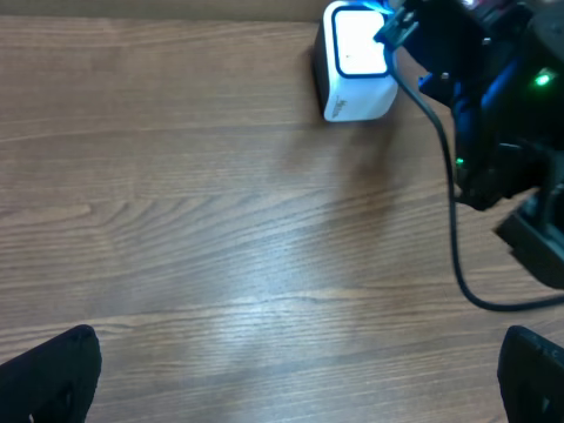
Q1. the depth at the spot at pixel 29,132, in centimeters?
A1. 43.7

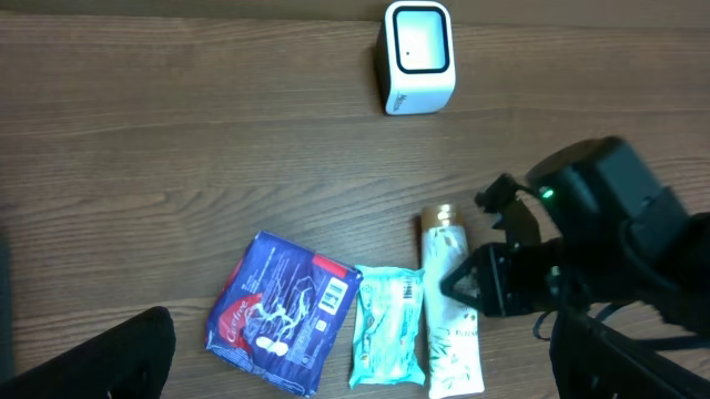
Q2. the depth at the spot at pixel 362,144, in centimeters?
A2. 48.0

